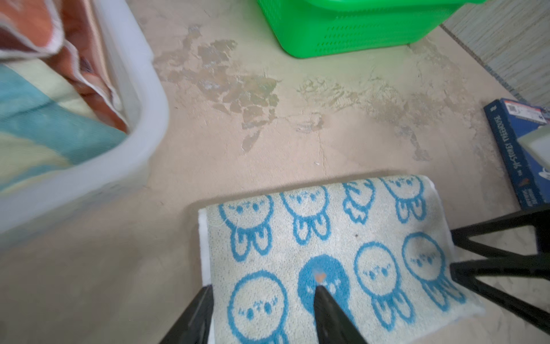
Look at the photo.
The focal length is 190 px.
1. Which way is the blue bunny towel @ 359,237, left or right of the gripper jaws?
Right, that's it.
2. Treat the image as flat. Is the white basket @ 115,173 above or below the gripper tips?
The white basket @ 115,173 appears above the gripper tips in the image.
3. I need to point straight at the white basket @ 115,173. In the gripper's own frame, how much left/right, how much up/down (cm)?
In the gripper's frame, pointing the fingers straight at the white basket @ 115,173 calls for a shift of 6.7 centimetres to the left and 4.5 centimetres up.
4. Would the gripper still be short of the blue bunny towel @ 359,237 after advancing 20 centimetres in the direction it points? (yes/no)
No
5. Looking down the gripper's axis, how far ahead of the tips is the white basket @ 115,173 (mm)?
17 millimetres ahead.
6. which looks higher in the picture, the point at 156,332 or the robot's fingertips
In the picture, the robot's fingertips appear higher than the point at 156,332.
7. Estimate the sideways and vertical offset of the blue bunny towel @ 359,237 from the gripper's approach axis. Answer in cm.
Go 9.8 centimetres to the right and 5.8 centimetres down.
